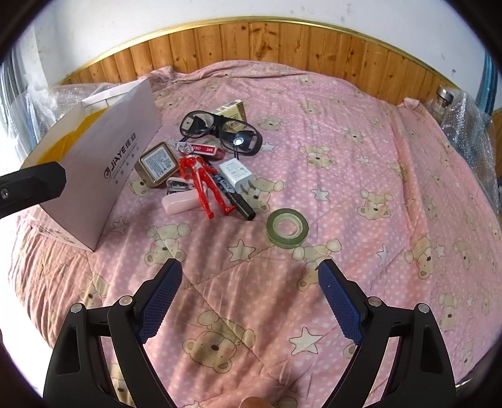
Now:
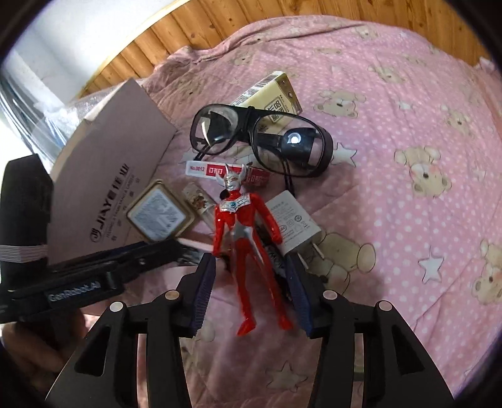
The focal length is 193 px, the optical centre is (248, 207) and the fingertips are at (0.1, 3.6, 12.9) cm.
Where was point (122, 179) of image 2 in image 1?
[131, 142]
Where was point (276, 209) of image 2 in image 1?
[230, 165]
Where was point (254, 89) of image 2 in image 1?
[223, 107]
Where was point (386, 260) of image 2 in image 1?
[290, 189]
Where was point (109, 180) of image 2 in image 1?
[124, 140]
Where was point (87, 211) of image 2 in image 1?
[105, 154]
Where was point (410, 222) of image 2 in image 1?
[304, 175]
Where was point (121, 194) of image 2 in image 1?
[128, 152]
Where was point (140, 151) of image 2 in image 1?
[142, 129]
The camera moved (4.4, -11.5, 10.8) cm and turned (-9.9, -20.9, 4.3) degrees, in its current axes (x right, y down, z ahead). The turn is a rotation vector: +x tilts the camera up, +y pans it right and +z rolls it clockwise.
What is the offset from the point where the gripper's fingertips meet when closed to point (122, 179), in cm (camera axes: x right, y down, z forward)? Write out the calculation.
In image 1: (131, 142)
Lens distortion: too large to triangulate
Depth ≈ 22.7 cm
Right of the camera ≈ -17.7 cm
Down from the camera ≈ -4.0 cm
From the fingertips = (right, down, depth) - fingertips = (-17.7, -4.0, 22.7) - (0.1, 3.6, 12.9) = (-17.8, -7.6, 9.8) cm
Between the fingers? no
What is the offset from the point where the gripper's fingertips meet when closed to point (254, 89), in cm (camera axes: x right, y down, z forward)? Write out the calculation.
In image 1: (223, 107)
Lens distortion: too large to triangulate
Depth ≈ 18.7 cm
Right of the camera ≈ 0.6 cm
Down from the camera ≈ -13.2 cm
From the fingertips = (right, down, depth) - fingertips = (0.6, -13.2, 18.7) - (0.1, 3.6, 12.9) = (0.5, -16.8, 5.8) cm
Between the fingers? no
